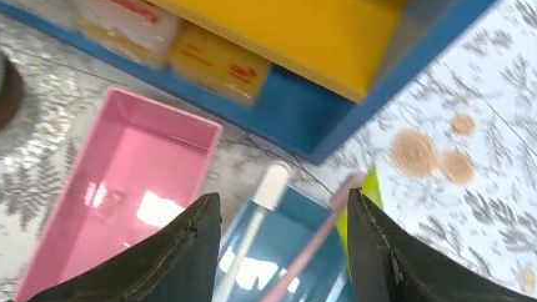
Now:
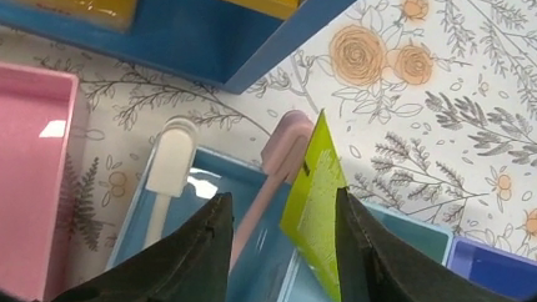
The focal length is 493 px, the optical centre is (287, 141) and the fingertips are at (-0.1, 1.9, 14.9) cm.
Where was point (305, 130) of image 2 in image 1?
[361, 182]
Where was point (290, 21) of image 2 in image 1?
[360, 105]
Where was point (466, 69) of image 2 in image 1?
[501, 177]
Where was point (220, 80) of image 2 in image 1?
[306, 152]
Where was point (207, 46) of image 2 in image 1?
[302, 127]
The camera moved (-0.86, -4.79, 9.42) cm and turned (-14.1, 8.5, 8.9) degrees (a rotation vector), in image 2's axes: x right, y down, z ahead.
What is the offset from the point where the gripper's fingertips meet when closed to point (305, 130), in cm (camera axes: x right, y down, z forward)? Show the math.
In image 1: (361, 182)
Lens distortion: small
Corrected for the turn = (361, 182) rotated by (14.1, -8.5, -8.9) degrees = (284, 54)
Parallax in y = 54 - 130 = -76 px
Pixels from centre = 54 - 141 = -87 px
Depth = (focal length · move down - pixels from centre · move ahead) / parallax = (493 · (-4.79) - (-87) · 9.42) / (-76) = (-2361.47 - (-819.54)) / (-76) = -1541.93 / (-76) = 20.3 cm
Right of the camera = (x - centre x) · depth / focal length = (305 - 287) · 20.3 / 493 = 0.7 cm
Down from the camera = (y - centre y) · depth / focal length = (130 - 141) · 20.3 / 493 = -0.5 cm
From the fingertips = (right, down, depth) - fingertips = (0.7, -0.5, 20.3) - (-0.1, 1.9, 14.9) = (0.8, -2.4, 5.4) cm
Would closing now pinch that exact spot? no
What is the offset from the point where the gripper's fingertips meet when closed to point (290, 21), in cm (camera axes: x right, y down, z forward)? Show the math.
In image 1: (360, 105)
Lens distortion: small
Corrected for the turn = (360, 105) rotated by (14.1, -8.5, -8.9) degrees = (272, -26)
Parallax in y = -26 - 21 = -47 px
Pixels from centre = -26 - 141 = -167 px
Depth = (focal length · move down - pixels from centre · move ahead) / parallax = (493 · (-4.79) - (-167) · 9.42) / (-47) = (-2361.47 - (-1573.14)) / (-47) = -788.33 / (-47) = 16.8 cm
Right of the camera = (x - centre x) · depth / focal length = (290 - 287) · 16.8 / 493 = 0.1 cm
Down from the camera = (y - centre y) · depth / focal length = (21 - 141) · 16.8 / 493 = -4.1 cm
From the fingertips = (right, down, depth) - fingertips = (0.1, -4.1, 16.8) - (-0.1, 1.9, 14.9) = (0.2, -6.0, 1.9) cm
Would closing now pinch that exact spot? no
